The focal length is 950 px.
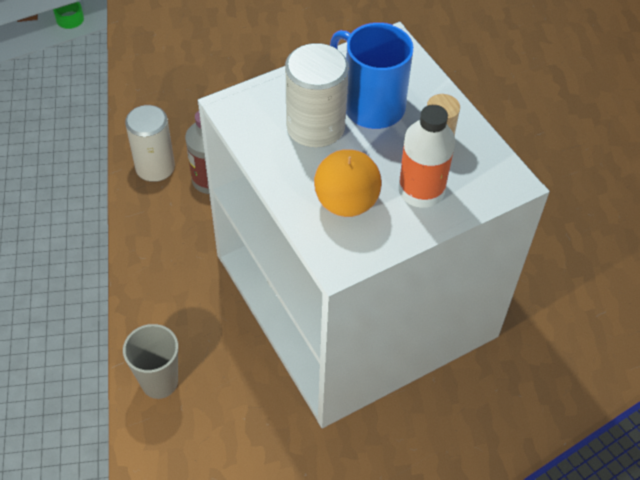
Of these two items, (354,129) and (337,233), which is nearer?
(337,233)

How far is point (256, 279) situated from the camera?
4.807 ft

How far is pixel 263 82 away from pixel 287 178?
162 millimetres

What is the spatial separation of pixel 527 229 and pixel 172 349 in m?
0.516

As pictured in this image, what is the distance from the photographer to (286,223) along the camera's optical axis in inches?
43.46

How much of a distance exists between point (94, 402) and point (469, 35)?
1.292m

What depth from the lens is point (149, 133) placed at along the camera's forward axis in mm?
1489

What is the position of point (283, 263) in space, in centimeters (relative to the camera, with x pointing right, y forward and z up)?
(-4.9, 127.7, -3.2)

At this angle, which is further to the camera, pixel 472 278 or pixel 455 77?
pixel 455 77

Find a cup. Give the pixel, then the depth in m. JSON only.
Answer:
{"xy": [153, 355], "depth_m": 1.361}

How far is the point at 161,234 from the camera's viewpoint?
5.005 ft

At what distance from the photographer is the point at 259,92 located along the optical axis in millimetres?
1222

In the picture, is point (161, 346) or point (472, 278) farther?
point (161, 346)

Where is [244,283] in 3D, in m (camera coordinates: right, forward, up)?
(-0.116, 1.461, -0.067)

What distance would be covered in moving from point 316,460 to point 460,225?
0.418 meters

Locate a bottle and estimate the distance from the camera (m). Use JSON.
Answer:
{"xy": [426, 158], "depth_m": 1.048}

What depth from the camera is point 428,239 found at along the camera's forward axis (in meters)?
1.094

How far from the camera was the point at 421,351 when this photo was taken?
4.311ft

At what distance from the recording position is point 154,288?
4.813 feet
